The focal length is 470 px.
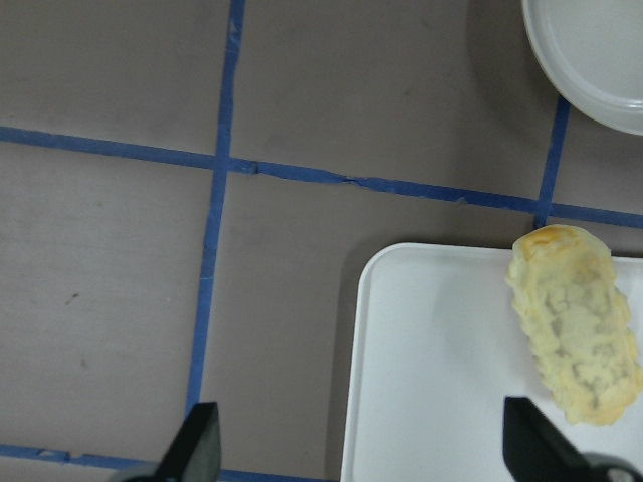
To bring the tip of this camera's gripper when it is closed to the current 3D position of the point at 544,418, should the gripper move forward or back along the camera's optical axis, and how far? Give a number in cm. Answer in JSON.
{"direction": "back", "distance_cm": 3.1}

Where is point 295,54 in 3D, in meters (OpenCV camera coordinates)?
(-0.019, -0.130, 0.325)

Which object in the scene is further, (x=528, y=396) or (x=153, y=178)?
(x=528, y=396)

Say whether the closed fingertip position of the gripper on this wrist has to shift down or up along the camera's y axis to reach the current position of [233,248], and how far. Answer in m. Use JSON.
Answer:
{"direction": "up", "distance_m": 0.052}

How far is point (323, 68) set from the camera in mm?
327

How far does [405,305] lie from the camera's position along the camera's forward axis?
0.351 meters

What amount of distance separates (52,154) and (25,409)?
19.3 centimetres

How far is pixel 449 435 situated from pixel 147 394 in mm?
235

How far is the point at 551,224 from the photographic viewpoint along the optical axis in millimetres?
348

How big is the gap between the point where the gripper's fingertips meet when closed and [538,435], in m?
0.059

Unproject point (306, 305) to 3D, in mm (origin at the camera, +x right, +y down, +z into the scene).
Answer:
(-12, 48, 349)

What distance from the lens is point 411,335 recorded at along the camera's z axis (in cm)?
35.4

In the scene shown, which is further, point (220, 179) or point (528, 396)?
point (528, 396)

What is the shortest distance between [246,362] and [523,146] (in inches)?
10.24

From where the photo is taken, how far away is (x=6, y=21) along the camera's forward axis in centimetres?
31.4

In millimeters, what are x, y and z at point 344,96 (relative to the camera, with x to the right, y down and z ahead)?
(14, -102, 330)

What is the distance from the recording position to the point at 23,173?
1.077 ft

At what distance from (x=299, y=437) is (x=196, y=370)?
0.314 feet

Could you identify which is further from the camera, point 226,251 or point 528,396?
point 528,396

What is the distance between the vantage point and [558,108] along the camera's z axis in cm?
33.8

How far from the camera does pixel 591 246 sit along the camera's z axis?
0.991 feet

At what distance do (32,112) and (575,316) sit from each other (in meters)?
0.394

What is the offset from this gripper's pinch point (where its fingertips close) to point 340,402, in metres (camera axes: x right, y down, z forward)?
(0.001, 0.067, 0.200)

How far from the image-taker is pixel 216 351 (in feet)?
1.153

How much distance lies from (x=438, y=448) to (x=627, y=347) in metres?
0.156
